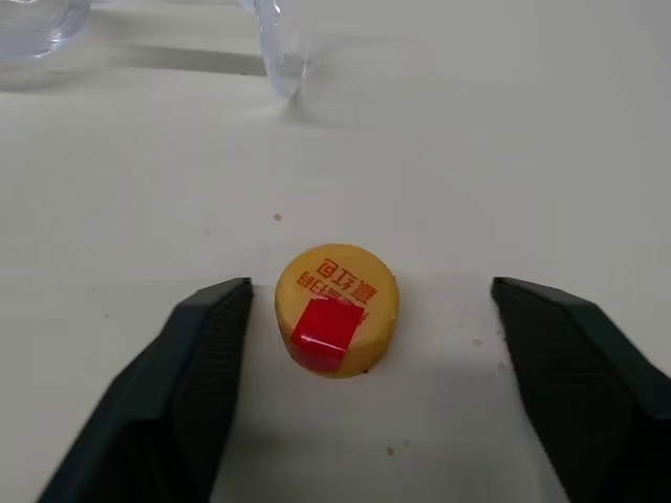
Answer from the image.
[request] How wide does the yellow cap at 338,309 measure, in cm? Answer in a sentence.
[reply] For the yellow cap at 338,309, the width is 2.7 centimetres.
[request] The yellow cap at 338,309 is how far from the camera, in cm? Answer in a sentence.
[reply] The yellow cap at 338,309 has a depth from the camera of 8.9 centimetres.
